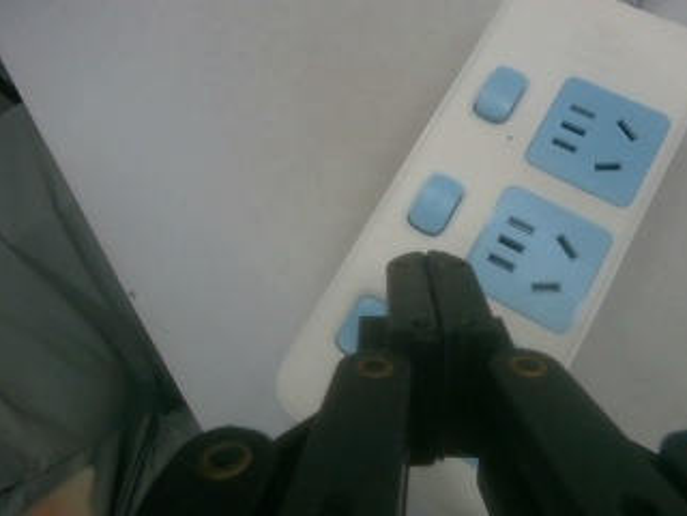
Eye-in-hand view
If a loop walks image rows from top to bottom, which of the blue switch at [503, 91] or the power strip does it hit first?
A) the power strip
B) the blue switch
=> B
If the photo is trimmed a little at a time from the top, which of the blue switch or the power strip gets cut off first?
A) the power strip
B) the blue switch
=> B
